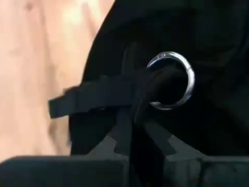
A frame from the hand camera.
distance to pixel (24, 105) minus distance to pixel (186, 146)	23.9cm
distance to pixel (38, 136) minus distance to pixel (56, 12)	-9.5cm
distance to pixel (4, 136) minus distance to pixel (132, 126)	19.6cm
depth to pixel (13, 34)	35.0cm
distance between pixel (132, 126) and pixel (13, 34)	38.7cm
